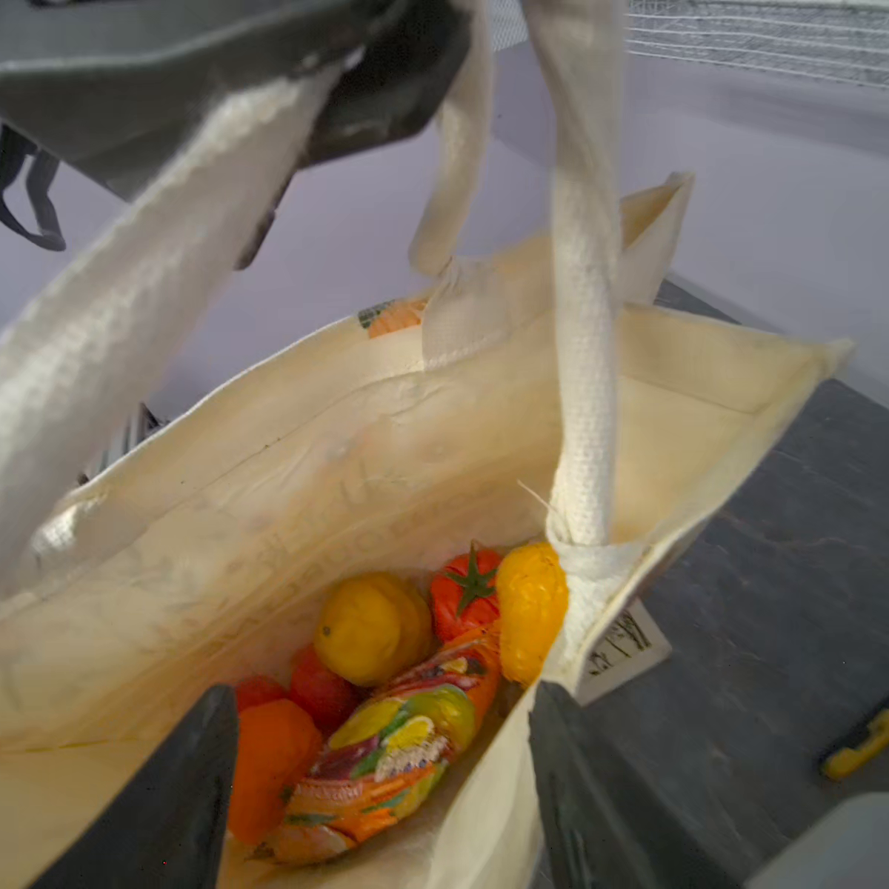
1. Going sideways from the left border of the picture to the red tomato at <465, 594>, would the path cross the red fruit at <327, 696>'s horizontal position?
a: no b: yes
b
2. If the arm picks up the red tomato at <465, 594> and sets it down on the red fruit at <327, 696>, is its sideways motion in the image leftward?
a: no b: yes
b
